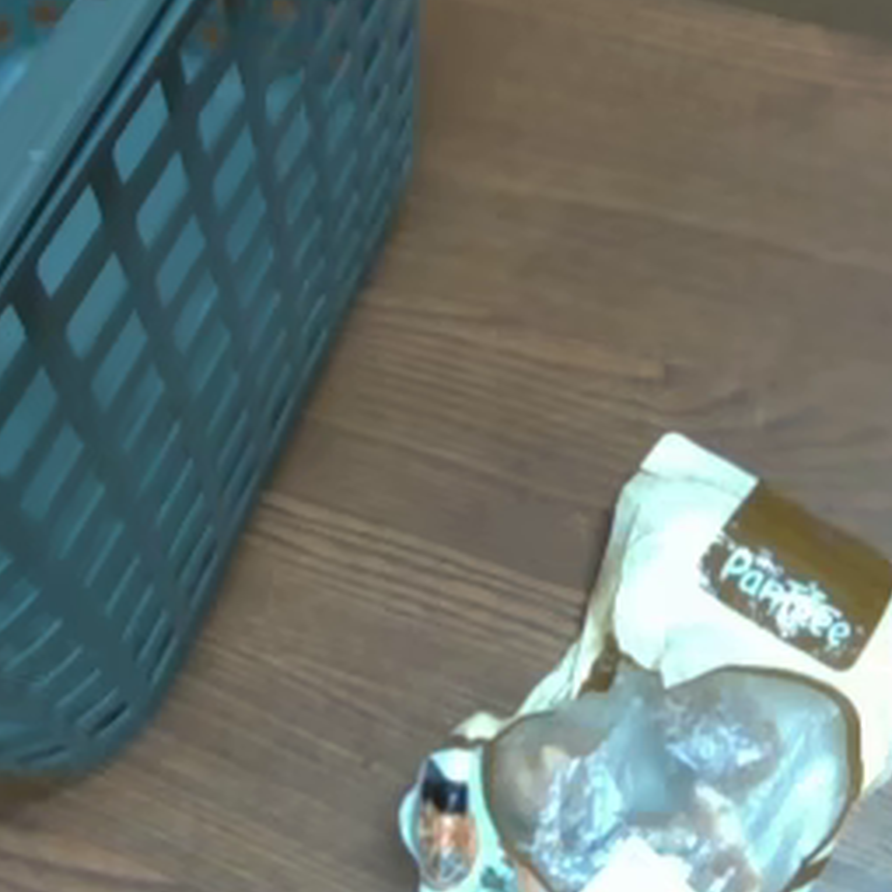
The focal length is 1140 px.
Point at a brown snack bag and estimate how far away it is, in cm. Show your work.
Position in the image: (624, 816)
Endpoints: (536, 688), (813, 877)
Size in pixels = sqrt((813 - 536)^2 + (877 - 688)^2) = 335 px
True size ≈ 12.2 cm
Depth = focal length * true size / size in pixels = 1140 * 12.2 / 335 = 41.5 cm
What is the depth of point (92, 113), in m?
0.239
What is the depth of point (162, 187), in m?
0.356
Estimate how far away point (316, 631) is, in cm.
46.4
